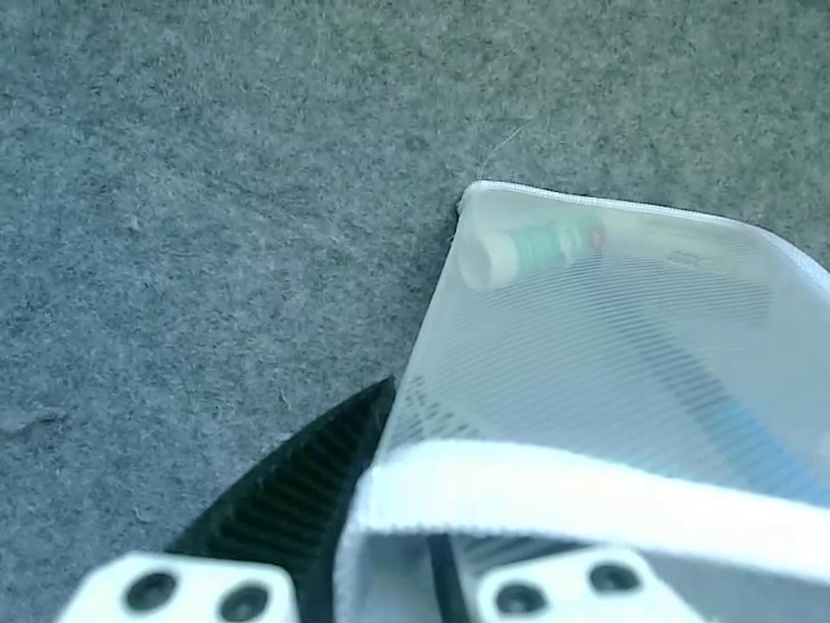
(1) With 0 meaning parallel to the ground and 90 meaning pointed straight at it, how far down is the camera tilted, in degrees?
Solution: Approximately 88 degrees.
